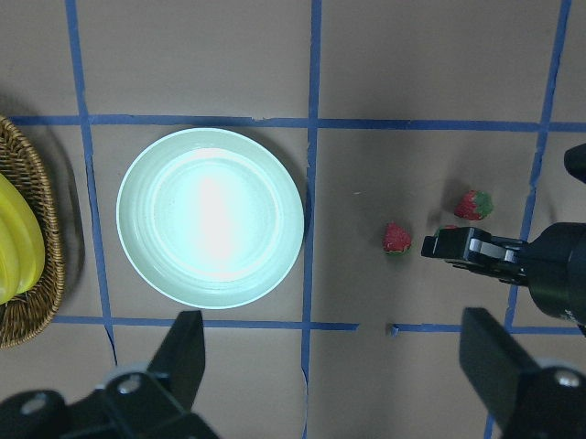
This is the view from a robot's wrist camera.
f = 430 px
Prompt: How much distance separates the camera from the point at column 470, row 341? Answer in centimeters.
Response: 13.8 centimeters.

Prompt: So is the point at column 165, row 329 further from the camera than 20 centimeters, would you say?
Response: Yep.

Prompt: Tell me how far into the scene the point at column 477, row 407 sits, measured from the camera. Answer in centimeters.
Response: 54.0 centimeters.

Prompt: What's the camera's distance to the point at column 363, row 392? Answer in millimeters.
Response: 535 millimeters.

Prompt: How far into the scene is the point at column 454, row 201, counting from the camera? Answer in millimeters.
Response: 464 millimeters.

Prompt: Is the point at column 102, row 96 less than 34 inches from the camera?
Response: Yep.

